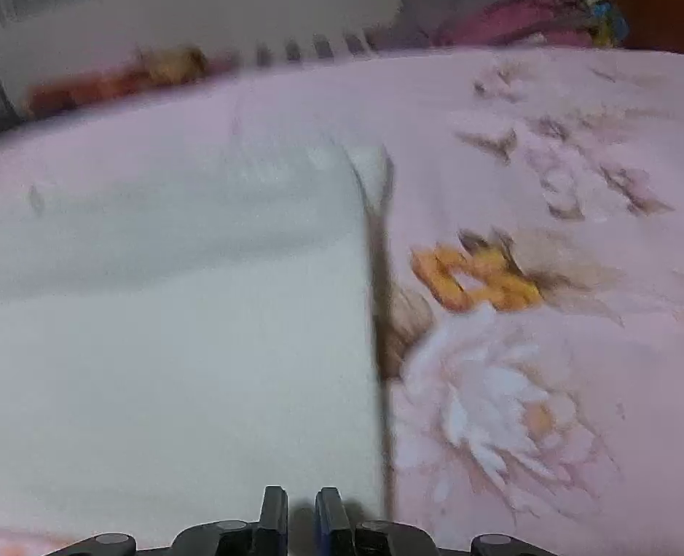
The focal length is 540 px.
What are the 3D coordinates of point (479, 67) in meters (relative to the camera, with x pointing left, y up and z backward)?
(-0.141, 0.219, -0.516)

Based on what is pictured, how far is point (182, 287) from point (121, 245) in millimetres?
75

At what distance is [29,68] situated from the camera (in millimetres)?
1719

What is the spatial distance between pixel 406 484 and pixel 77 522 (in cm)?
12.6

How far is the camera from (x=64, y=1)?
1.632 metres

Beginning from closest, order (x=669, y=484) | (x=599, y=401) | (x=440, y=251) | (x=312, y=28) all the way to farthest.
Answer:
(x=669, y=484) < (x=599, y=401) < (x=440, y=251) < (x=312, y=28)

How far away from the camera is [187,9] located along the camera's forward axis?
5.658 ft

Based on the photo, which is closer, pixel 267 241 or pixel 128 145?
pixel 267 241

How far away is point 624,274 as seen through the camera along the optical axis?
0.840 ft

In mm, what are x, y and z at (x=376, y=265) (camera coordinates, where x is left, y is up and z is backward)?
(-17, 6, -278)

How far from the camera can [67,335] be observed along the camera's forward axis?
26.2cm

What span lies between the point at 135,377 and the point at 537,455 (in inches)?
6.85

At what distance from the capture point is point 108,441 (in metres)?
0.203

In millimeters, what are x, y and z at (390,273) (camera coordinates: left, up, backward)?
(-24, 2, -271)

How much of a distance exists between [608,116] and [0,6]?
6.838ft

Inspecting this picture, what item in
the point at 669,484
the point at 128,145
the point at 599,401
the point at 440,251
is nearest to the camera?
the point at 669,484

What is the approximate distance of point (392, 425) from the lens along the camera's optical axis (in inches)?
7.80

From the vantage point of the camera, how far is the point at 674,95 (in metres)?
0.457

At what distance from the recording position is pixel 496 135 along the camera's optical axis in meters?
0.395

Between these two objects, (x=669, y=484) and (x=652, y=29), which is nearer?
(x=669, y=484)

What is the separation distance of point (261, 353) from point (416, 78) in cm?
36.6

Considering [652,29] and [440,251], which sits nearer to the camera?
[440,251]

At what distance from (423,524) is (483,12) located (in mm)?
1373
